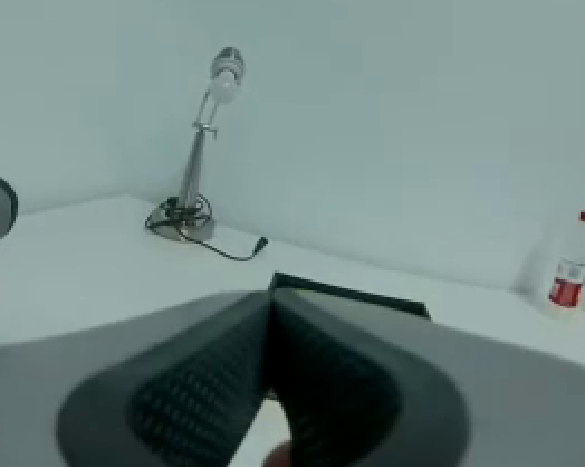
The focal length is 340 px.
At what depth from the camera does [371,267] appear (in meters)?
0.80

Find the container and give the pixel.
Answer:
(347, 291)

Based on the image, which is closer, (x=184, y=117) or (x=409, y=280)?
(x=409, y=280)

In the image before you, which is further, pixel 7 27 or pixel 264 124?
pixel 264 124

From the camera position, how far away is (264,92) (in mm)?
779

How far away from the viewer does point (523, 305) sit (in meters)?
0.70

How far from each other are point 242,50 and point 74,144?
485 millimetres

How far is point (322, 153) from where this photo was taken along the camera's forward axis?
0.78m

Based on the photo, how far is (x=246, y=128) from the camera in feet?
2.67

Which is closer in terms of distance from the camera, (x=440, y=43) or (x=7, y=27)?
(x=7, y=27)

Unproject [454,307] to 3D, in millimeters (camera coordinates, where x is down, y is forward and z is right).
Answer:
(155, 662, 315)

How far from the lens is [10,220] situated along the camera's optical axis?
0.11 meters

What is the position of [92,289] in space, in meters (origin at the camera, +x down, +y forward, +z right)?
(0.097, 0.469, -0.290)

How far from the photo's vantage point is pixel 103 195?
2.752ft

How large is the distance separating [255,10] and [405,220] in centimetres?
64.6

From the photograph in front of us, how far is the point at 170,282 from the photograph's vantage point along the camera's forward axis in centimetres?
55.5

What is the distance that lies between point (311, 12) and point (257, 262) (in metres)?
0.60

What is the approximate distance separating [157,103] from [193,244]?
44.8 centimetres
